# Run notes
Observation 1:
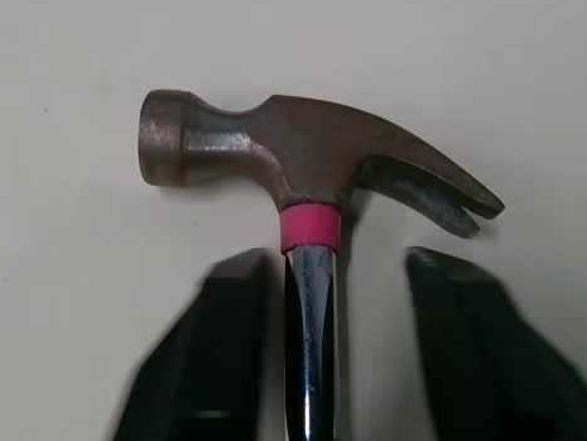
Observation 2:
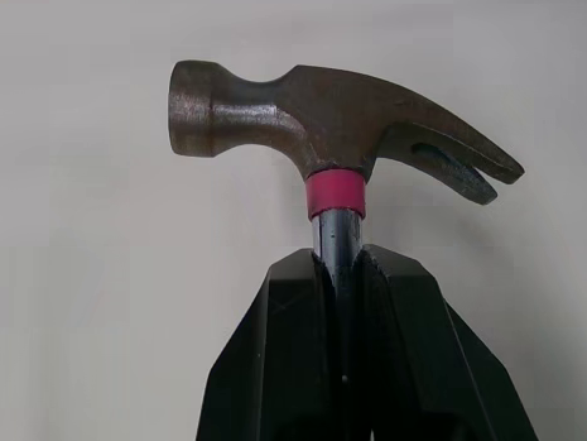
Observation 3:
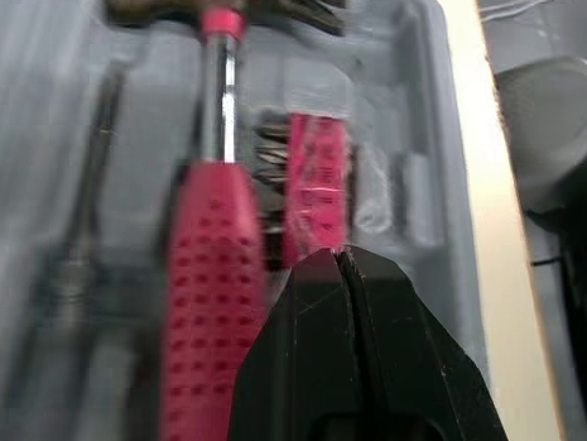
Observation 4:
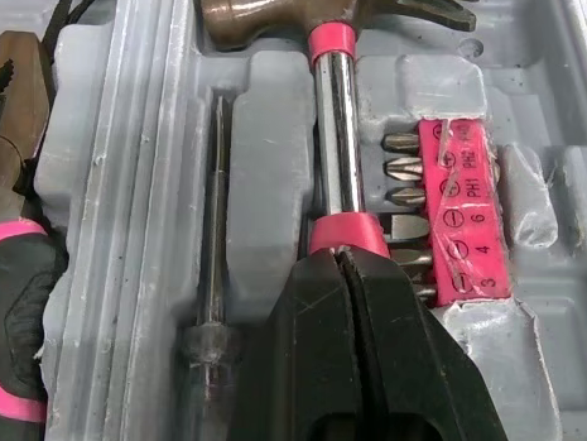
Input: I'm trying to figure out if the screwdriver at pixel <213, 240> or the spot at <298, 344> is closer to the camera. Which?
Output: For the screwdriver at pixel <213, 240> versus the spot at <298, 344>, closer to the camera is the spot at <298, 344>.
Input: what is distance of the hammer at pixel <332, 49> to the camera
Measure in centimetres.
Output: The range from the camera to the hammer at pixel <332, 49> is 13.2 centimeters.
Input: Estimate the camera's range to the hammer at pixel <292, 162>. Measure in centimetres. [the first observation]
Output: From the look of it, the hammer at pixel <292, 162> is 9.8 centimeters from the camera.
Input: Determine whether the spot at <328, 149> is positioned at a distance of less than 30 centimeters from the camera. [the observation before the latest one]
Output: yes
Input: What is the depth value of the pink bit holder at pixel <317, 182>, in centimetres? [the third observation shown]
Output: The z-distance from the camera to the pink bit holder at pixel <317, 182> is 13.8 centimeters.
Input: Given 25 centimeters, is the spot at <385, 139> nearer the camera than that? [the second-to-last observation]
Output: yes
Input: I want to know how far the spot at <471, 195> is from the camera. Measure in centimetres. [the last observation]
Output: The camera is separated from the spot at <471, 195> by 11.9 centimeters.
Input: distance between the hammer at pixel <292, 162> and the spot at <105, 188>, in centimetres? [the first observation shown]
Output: The hammer at pixel <292, 162> and the spot at <105, 188> are 4.3 centimeters apart.
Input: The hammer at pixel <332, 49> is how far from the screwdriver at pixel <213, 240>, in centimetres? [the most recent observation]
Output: The direct distance between the screwdriver at pixel <213, 240> and the hammer at pixel <332, 49> works out to 6.0 centimeters.
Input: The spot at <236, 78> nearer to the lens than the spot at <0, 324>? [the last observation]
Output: no
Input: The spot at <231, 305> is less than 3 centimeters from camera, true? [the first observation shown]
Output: no
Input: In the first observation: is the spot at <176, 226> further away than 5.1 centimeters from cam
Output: yes
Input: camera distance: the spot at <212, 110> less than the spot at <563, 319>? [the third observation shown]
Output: yes
